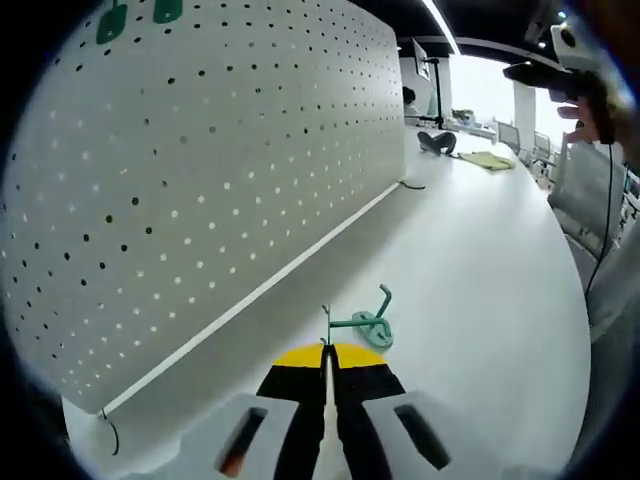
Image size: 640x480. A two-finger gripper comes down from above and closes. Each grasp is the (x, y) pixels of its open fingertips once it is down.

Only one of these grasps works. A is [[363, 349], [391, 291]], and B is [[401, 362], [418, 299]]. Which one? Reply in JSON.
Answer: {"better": "A", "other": "misses"}

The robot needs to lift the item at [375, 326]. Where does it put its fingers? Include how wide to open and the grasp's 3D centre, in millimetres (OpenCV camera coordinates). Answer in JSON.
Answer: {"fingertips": [[353, 339], [377, 295]], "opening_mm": 54, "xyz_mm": [38, 64, 181]}

